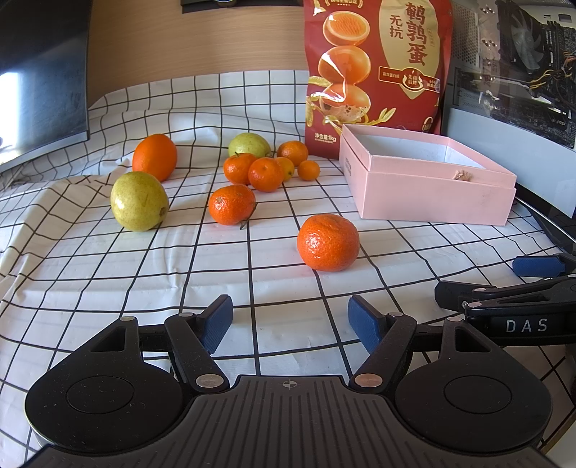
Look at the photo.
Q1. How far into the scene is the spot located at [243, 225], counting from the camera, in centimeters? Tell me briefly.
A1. 26 centimeters, roughly.

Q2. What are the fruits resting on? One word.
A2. Cloth

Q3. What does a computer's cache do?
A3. It keeps frequently used data close at hand so it can be accessed faster.

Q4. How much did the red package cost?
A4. Can't tell from the photo.

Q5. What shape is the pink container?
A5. It is a rectangular box with an open top.

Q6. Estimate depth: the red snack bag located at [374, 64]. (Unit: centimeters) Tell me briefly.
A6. Approximately 36 centimeters.

